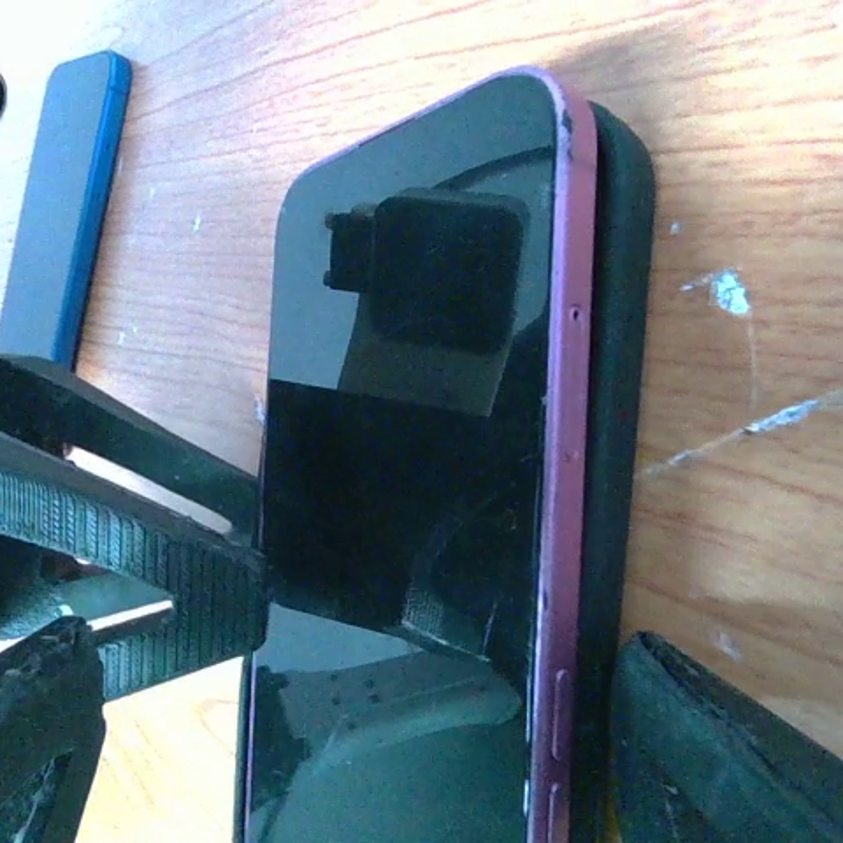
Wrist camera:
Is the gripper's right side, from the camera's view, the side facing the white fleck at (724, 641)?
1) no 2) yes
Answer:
2
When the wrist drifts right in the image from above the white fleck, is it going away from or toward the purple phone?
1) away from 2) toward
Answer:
1
